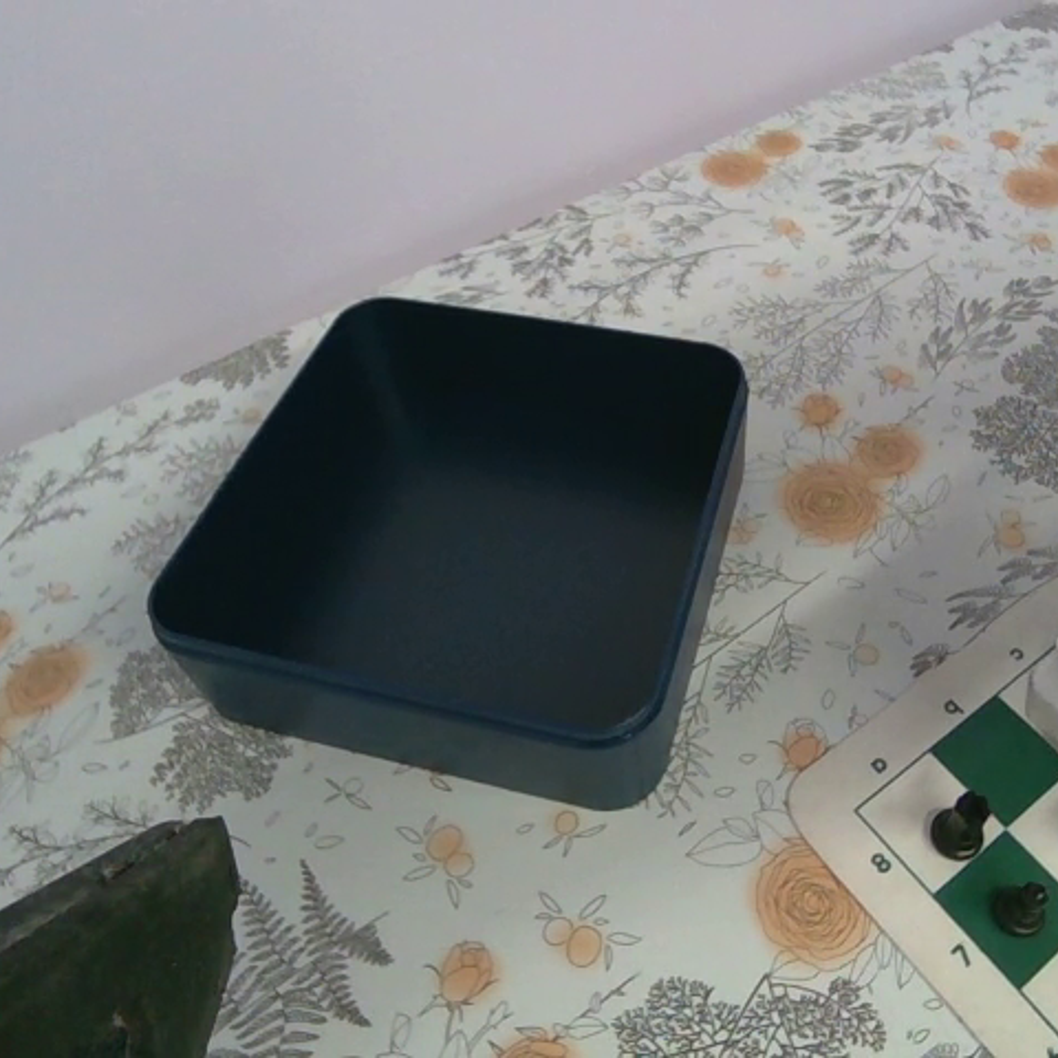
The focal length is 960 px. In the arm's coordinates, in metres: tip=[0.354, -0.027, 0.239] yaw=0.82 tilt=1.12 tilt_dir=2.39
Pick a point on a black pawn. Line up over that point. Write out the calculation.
Black pawn: at (955, 832)
Going straight down, the gripper lands: below the image
Error right in the image ≈ 0.089 m
Error up in the image ≈ 0.087 m
Image right, in the arm's axes = (cos(yaw), sin(yaw)) = (cos(0.82), sin(0.82)) = (0.682, 0.731)
Image up, in the arm's axes = (-sin(yaw), cos(yaw)) = (-0.731, 0.682)
Move = error right × image right + error up × image up = 0.089 × (0.682, 0.731) + 0.087 × (-0.731, 0.682) = (-0.003, 0.124) m
Target = tip + move = (0.354, -0.027) + (-0.003, 0.124) = (0.351, 0.097) m
Length of the move = √((-0.003)² + 0.124²) = 0.124 m
Lined up before moving (within 0.02 m)? 0.124 ≥ 0.02, so no
